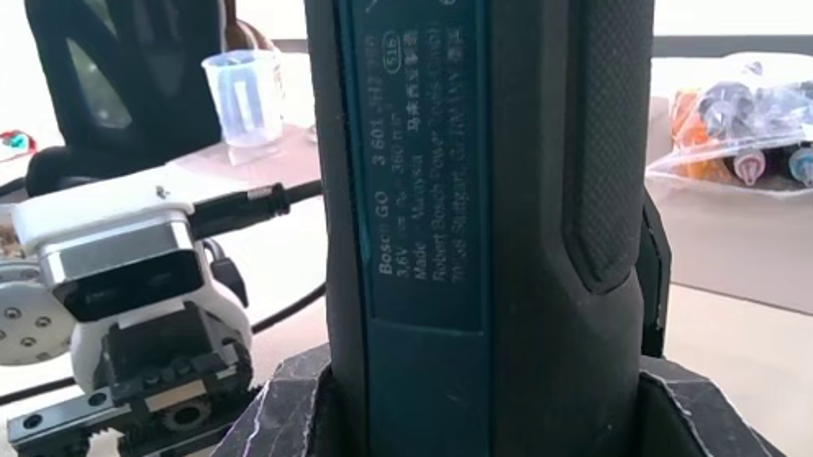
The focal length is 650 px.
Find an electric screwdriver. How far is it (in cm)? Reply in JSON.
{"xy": [481, 33], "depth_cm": 5.7}
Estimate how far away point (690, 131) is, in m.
0.54
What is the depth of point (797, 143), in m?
0.46
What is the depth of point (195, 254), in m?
0.19
